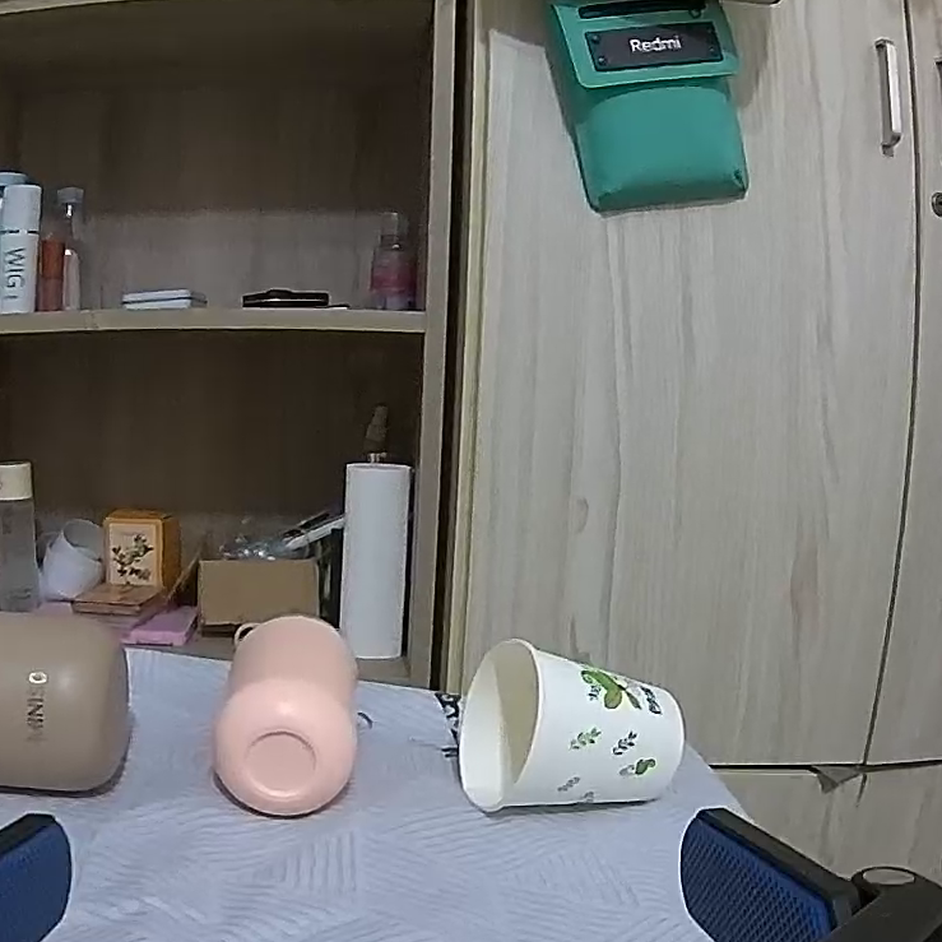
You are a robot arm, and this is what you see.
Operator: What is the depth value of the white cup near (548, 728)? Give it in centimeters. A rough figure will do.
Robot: 36
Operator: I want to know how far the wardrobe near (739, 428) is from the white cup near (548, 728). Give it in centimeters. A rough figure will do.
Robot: 45
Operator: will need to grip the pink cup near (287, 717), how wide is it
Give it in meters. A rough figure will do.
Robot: 0.05
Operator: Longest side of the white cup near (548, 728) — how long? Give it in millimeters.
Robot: 97
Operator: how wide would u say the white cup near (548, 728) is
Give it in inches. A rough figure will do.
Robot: 2
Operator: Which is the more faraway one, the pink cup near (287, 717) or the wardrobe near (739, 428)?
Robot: wardrobe
